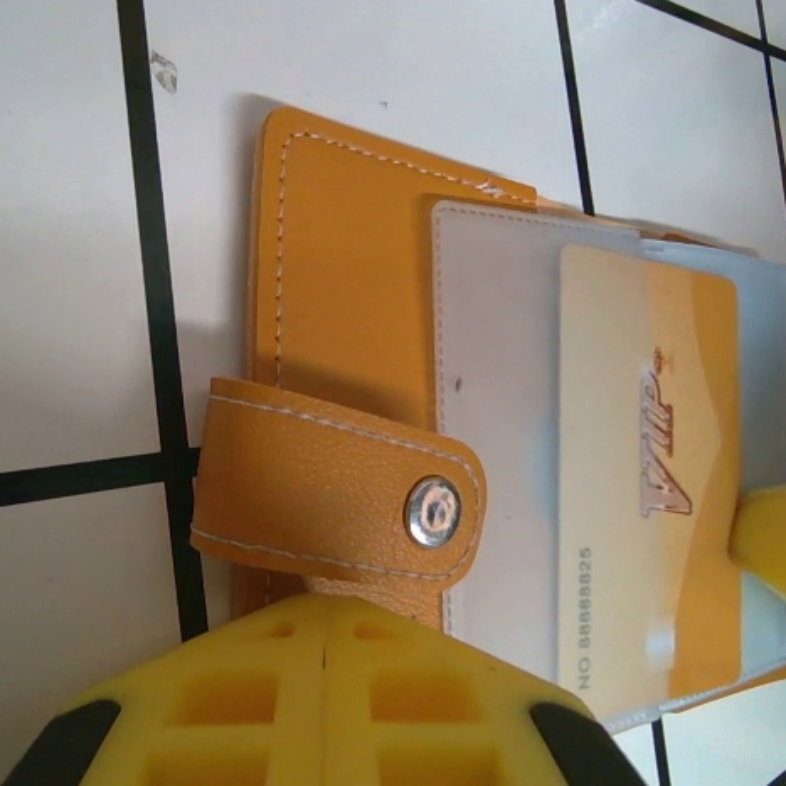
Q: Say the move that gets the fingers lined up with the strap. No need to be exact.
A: 0 in left; 1 in up
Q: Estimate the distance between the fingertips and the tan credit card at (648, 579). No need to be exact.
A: 3 in
